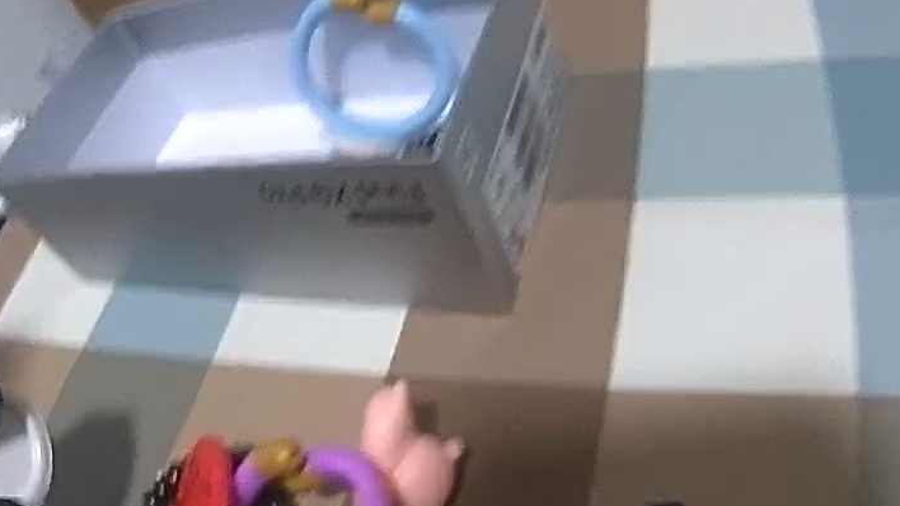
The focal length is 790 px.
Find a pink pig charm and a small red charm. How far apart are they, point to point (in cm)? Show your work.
Pink pig charm: at (421, 464), depth ≈ 17.7 cm
Small red charm: at (202, 505), depth ≈ 19.3 cm
Offset across the image ≈ 5.6 cm
Depth offset = 19.3 − 17.7 = 1.6 cm
Straight-line distance = √(offset across the image² + depth offset²) = √(5.6² + 1.6²) = 5.8 cm
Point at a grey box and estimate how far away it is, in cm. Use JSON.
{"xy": [209, 167], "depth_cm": 20.6}
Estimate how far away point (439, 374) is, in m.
0.213
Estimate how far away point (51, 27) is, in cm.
120.1
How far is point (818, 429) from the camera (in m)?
0.156
